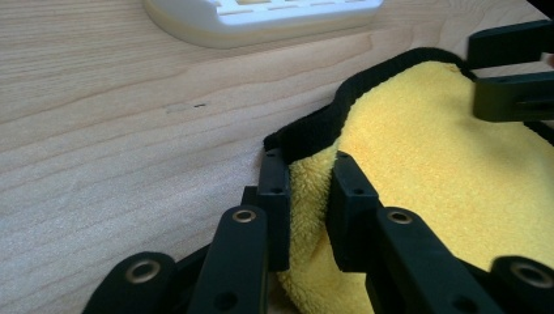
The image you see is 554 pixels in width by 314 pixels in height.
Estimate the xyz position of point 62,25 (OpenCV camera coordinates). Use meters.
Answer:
(-0.094, -0.058, 0.123)

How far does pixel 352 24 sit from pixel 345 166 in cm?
14.1

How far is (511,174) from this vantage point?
144 millimetres

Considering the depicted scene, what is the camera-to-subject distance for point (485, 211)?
11.9 centimetres

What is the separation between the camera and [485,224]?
0.11 meters

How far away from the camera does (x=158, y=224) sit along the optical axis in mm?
94

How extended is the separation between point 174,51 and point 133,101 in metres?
0.04

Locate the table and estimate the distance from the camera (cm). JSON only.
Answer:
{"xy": [105, 131], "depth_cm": 10.4}

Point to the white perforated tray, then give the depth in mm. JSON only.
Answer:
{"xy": [261, 17], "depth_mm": 145}

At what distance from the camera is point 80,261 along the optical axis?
8.2 cm

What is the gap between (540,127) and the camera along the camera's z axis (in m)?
0.18

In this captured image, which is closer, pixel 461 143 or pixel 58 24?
pixel 58 24

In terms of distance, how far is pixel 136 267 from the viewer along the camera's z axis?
0.185 ft

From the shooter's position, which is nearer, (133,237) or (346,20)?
(133,237)

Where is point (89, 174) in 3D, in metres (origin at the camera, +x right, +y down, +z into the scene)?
(-0.063, 0.006, 0.095)

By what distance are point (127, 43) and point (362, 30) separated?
5.94 inches

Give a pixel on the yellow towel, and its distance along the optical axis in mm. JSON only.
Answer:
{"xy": [444, 189], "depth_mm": 121}

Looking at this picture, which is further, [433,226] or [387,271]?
[433,226]

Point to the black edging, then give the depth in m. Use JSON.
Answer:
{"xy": [314, 128], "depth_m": 0.090}

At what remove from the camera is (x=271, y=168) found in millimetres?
87
